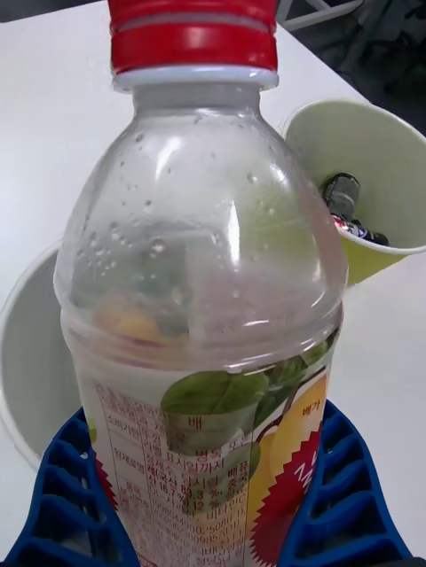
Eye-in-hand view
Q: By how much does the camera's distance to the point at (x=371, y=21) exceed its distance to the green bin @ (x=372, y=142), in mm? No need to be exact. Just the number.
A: 1743
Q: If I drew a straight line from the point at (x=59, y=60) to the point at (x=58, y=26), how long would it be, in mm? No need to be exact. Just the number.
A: 101
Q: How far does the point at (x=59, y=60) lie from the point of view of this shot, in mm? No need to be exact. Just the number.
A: 641
